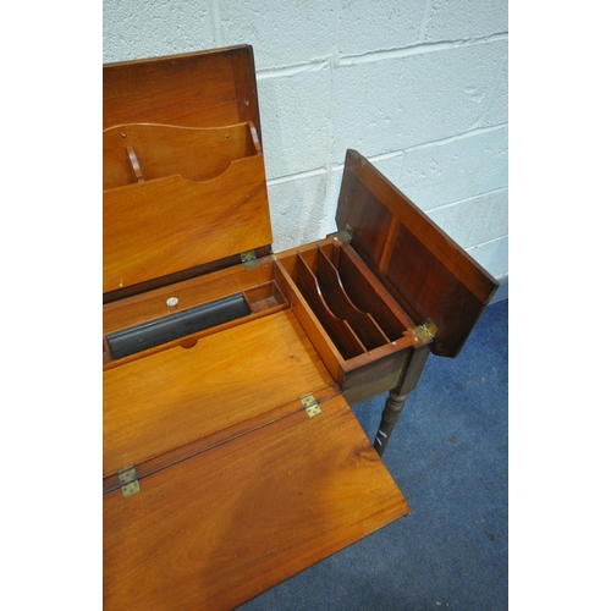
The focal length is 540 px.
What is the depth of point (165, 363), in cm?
83.4
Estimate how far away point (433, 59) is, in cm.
97.4
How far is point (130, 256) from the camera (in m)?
0.83
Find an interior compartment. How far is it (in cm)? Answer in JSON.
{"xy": [193, 320], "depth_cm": 92.0}
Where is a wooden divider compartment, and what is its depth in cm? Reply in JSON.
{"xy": [347, 315], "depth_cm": 94.7}
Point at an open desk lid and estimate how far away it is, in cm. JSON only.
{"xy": [181, 168], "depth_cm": 81.9}
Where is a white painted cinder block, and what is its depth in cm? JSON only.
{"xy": [295, 121], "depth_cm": 93.9}
